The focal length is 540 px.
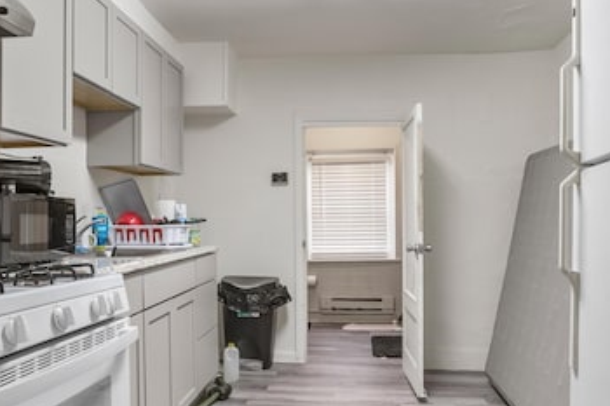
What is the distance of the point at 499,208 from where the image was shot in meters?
4.18

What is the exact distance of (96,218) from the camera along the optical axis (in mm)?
2754

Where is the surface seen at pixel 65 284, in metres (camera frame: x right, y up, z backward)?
(-0.62, -0.21, -1.37)

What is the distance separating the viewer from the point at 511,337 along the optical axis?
3.52 m

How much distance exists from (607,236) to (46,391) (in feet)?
4.44

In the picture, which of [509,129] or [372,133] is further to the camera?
[372,133]

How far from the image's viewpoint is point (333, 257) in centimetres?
588

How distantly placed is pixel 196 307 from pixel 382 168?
10.9 ft

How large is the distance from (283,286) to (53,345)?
115 inches

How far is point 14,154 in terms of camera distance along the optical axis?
7.71ft

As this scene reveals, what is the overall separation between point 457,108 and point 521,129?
1.64ft

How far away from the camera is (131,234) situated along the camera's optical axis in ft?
9.79

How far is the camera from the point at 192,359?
2.98 meters

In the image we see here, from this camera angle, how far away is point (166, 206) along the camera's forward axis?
10.9 ft

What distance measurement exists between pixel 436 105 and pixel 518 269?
4.49ft

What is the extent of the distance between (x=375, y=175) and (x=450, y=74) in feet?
6.12

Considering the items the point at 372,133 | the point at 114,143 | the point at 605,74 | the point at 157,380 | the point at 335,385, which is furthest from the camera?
the point at 372,133

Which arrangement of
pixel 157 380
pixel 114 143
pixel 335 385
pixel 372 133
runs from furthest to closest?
1. pixel 372 133
2. pixel 335 385
3. pixel 114 143
4. pixel 157 380

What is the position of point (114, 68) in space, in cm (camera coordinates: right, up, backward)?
(-94, 65, -266)

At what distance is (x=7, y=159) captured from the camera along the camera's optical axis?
200 centimetres

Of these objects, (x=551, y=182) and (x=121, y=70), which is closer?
(x=121, y=70)

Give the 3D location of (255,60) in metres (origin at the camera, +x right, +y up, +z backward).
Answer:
(-0.40, 1.12, -4.32)

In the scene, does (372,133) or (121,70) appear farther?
(372,133)
